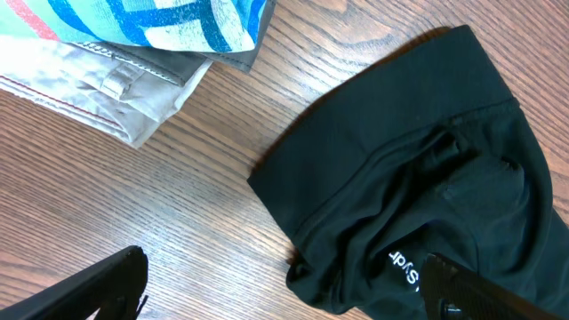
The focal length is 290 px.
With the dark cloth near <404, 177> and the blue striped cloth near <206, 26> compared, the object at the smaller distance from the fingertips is the blue striped cloth.
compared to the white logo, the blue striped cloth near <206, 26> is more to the left in this shot.
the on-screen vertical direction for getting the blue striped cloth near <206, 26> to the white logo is down
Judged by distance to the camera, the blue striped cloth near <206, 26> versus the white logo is closer.
